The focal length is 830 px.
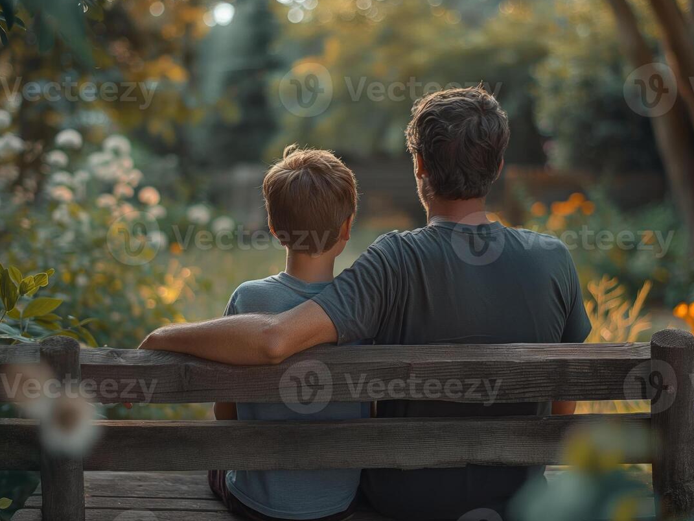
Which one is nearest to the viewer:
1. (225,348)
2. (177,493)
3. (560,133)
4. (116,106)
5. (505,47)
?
(225,348)

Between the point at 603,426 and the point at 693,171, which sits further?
the point at 693,171

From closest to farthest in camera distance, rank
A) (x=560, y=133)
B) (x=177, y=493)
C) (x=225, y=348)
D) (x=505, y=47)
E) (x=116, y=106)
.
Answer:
(x=225, y=348), (x=177, y=493), (x=116, y=106), (x=560, y=133), (x=505, y=47)

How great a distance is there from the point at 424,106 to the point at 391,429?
87 centimetres

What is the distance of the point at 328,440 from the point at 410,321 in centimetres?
39

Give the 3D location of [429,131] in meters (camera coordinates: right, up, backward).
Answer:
(0.22, 0.35, -2.23)

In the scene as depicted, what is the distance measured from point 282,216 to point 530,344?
28.4 inches

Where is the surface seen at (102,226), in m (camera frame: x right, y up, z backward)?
(-1.48, 0.21, -5.05)

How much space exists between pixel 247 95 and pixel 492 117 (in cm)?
2266

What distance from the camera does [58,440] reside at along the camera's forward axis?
1951mm

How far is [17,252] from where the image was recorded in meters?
4.62

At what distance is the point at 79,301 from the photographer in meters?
4.35

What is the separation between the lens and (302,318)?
2012 mm

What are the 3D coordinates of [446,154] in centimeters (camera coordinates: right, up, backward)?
(27, 28, -222)

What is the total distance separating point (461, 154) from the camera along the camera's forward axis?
2207 millimetres

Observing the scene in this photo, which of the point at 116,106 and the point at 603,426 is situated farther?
the point at 116,106

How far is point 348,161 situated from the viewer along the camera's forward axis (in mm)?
22448

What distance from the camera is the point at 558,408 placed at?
2592mm

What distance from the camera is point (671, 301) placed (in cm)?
876

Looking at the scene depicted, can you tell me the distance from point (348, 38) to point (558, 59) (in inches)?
394

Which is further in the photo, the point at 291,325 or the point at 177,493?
the point at 177,493

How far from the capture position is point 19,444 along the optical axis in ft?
6.53

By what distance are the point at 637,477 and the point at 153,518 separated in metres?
1.26
